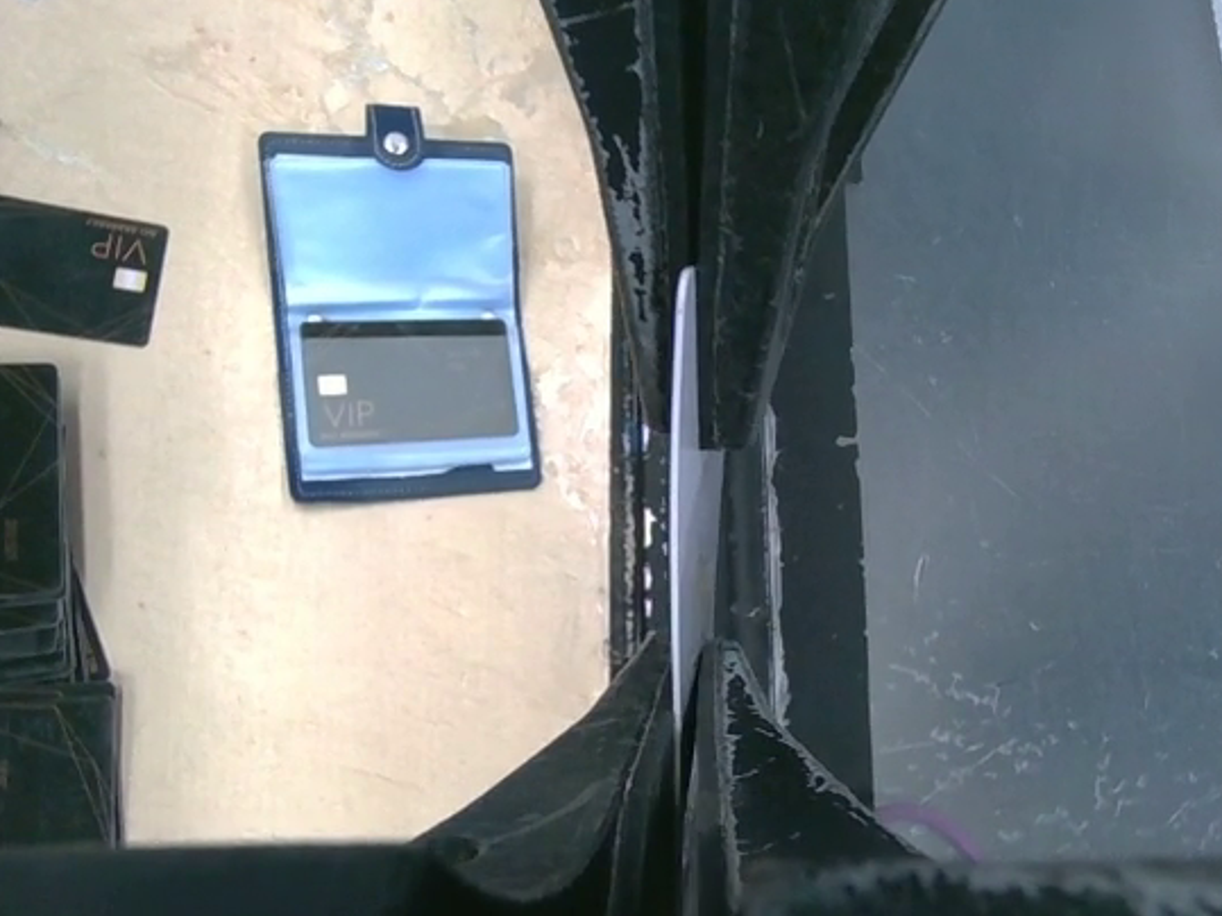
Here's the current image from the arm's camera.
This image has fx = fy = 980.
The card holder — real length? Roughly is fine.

Around 16cm

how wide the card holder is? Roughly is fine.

Around 10cm

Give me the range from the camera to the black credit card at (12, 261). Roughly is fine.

Around 38cm

